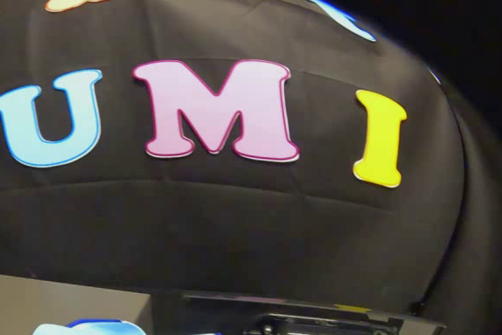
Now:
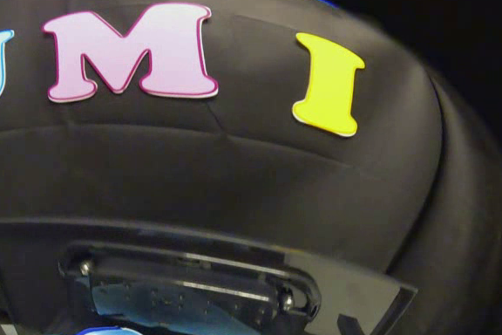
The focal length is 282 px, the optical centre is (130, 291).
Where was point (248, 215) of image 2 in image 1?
[317, 263]
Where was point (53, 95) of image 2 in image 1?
[152, 150]
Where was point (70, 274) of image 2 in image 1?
[251, 333]
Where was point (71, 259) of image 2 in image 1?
[256, 324]
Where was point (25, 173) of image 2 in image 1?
[122, 224]
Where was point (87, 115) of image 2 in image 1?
[182, 172]
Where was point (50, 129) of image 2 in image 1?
[145, 183]
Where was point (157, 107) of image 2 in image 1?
[246, 169]
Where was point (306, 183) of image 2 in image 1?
[361, 233]
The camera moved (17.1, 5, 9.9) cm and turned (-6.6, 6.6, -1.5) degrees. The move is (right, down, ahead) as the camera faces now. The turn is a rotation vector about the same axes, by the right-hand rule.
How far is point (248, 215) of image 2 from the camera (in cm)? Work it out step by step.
Same point in image 1: (317, 263)
Lens distortion: too large to triangulate
Depth ≈ 62.0 cm
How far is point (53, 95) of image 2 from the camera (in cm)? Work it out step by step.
Same point in image 1: (152, 150)
Lens distortion: too large to triangulate
Depth ≈ 46.9 cm
